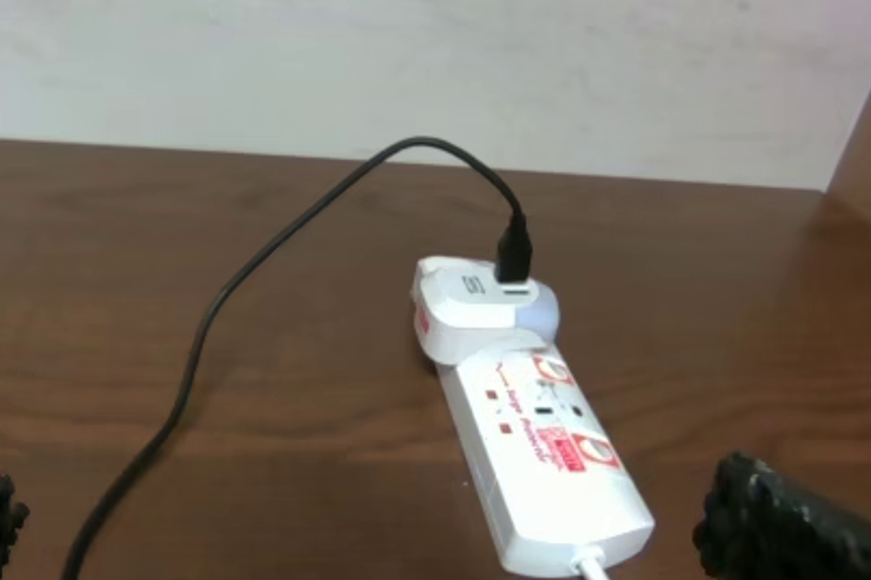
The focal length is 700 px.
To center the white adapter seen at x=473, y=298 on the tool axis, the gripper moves 0.06 m right and 0.08 m down.
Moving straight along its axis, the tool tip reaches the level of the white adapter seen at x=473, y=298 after 0.24 m.
